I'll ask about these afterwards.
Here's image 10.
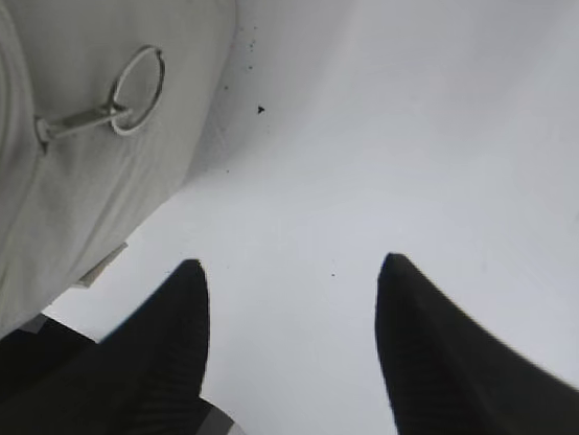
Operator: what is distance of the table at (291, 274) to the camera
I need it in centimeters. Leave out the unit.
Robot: 25.4
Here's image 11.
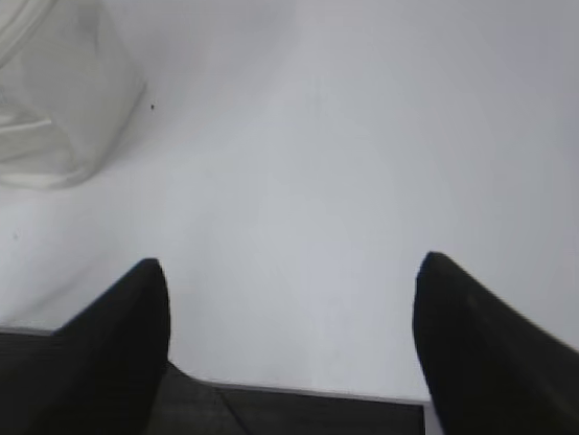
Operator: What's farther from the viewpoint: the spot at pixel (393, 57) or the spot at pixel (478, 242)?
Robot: spot at pixel (393, 57)
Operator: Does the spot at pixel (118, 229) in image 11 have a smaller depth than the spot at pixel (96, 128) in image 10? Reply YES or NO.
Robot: NO
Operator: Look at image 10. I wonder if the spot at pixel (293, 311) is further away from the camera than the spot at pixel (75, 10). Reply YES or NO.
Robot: YES
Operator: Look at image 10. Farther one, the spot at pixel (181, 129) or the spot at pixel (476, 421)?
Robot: spot at pixel (181, 129)
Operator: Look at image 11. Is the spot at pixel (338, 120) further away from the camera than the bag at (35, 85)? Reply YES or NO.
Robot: YES
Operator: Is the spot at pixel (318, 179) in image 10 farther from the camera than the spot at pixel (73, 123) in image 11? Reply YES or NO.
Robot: NO
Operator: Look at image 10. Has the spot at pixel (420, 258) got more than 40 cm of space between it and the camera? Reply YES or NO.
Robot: NO
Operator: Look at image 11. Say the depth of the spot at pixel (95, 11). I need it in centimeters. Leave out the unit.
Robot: 36.8
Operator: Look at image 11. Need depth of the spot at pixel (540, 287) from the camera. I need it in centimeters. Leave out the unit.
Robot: 34.4
